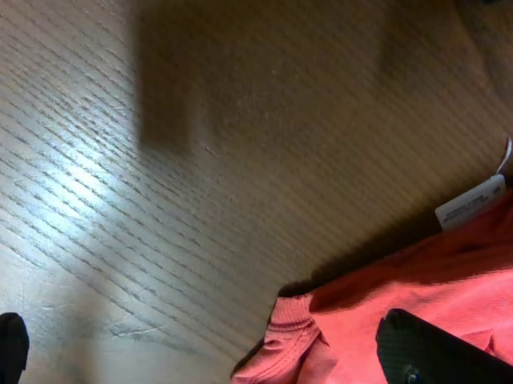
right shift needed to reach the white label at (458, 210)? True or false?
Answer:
True.
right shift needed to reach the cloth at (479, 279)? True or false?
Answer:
True.
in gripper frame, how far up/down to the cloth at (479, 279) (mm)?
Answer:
Down 30 mm.
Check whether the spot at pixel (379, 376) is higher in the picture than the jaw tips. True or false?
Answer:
False.
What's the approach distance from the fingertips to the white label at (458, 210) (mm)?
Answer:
About 81 mm.
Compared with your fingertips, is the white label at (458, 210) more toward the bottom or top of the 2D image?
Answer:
Top.
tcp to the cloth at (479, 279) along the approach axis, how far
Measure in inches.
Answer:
About 2.3 in.
